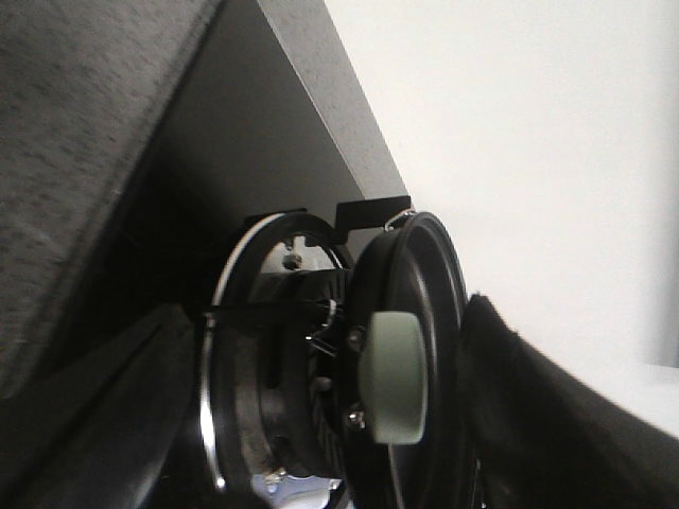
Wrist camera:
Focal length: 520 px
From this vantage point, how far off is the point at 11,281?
It's 0.165 metres away.
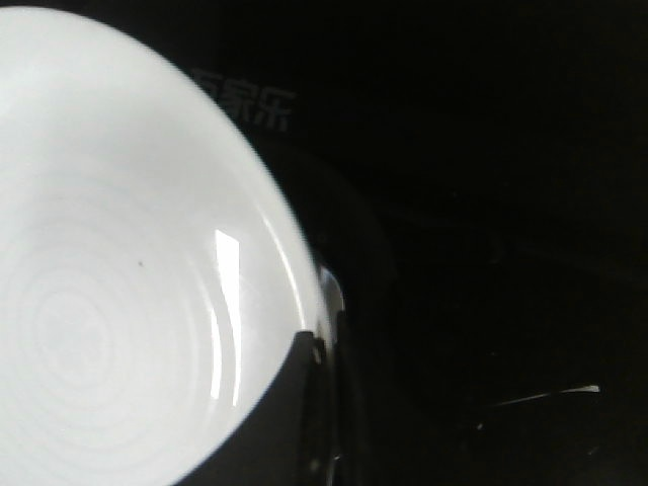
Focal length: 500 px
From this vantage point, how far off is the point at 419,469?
It's 0.060 metres away.
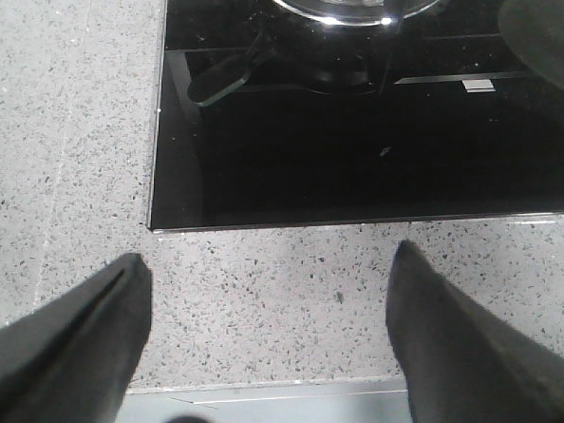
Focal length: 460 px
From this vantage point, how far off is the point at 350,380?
It's 0.246 metres away.
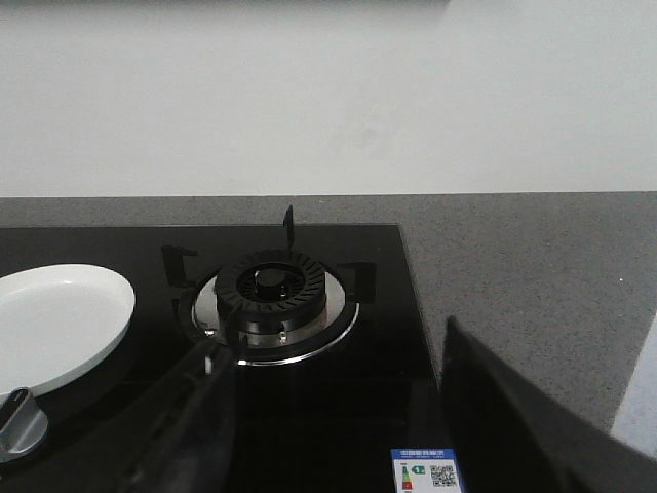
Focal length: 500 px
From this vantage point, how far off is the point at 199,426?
It's 0.085 metres away.
